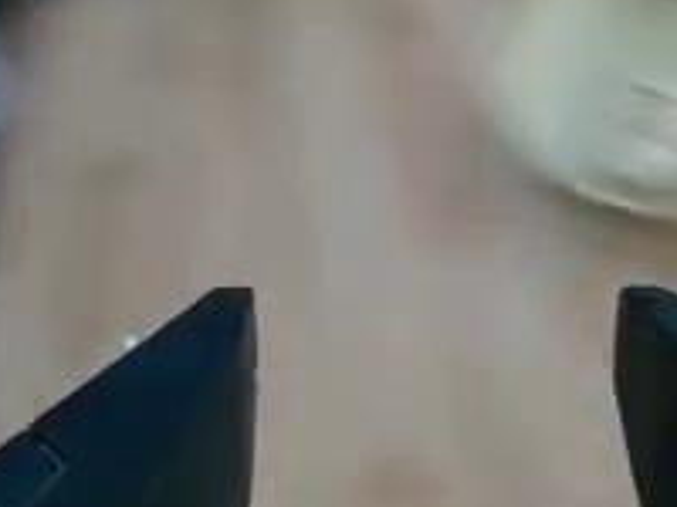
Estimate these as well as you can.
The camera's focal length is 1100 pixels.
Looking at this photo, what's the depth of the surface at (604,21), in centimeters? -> Around 49.0 centimeters
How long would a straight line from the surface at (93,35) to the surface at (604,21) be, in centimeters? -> Around 32.7 centimeters
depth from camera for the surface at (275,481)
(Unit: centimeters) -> Around 43.1 centimeters
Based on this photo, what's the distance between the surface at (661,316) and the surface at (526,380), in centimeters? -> Around 31.0 centimeters
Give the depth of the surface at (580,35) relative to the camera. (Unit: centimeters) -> Around 48.4 centimeters
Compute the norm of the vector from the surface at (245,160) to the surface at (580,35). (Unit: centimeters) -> Around 17.2 centimeters
